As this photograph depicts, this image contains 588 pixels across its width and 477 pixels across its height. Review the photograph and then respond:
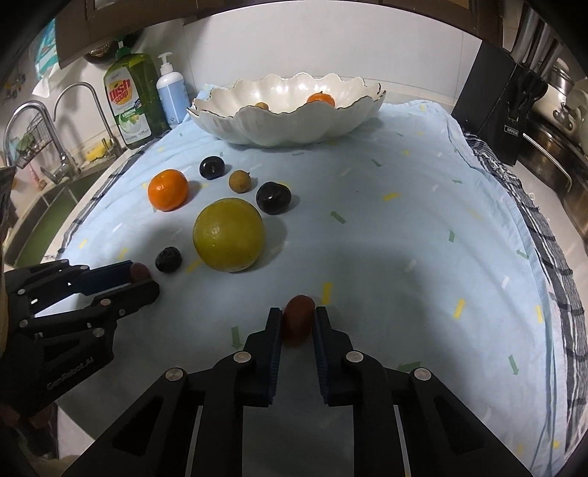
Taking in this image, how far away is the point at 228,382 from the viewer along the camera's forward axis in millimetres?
63

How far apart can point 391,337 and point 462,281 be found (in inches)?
2.87

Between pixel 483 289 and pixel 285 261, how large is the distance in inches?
5.95

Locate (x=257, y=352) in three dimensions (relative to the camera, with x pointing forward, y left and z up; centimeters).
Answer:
(8.3, 1.6, -4.0)

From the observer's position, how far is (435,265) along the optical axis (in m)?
0.142

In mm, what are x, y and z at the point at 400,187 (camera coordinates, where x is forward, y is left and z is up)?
(197, -100, 63)

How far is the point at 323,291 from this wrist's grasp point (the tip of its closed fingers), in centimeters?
2.2

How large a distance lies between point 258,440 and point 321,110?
25.8cm

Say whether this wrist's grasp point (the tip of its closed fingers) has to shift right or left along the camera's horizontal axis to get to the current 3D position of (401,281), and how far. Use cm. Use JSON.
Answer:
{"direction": "right", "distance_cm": 6.7}

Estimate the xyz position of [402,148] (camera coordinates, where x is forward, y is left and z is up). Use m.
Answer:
(0.253, -0.138, 0.138)

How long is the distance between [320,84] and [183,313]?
1.416 feet

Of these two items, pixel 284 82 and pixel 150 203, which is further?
pixel 284 82

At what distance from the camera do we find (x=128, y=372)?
10.4 cm

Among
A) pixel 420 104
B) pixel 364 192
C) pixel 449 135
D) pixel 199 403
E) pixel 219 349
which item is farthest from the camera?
pixel 420 104

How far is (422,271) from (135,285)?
197 mm

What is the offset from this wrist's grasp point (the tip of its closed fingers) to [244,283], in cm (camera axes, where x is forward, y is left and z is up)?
(1.6, 3.6, 1.6)

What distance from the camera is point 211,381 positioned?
0.063 meters

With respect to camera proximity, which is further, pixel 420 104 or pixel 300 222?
pixel 420 104

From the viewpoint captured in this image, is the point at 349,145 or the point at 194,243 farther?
the point at 349,145

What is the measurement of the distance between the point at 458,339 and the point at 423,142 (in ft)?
0.932

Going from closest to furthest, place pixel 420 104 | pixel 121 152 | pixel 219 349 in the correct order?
1. pixel 219 349
2. pixel 420 104
3. pixel 121 152

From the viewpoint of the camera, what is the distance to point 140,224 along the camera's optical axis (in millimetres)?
194

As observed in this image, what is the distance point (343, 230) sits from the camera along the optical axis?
0.167m

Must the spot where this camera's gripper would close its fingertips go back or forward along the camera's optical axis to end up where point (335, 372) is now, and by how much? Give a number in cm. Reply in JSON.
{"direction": "back", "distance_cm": 5.6}

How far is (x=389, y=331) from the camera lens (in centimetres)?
11.8

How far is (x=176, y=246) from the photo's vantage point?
0.560 feet

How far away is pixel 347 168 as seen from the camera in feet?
0.727
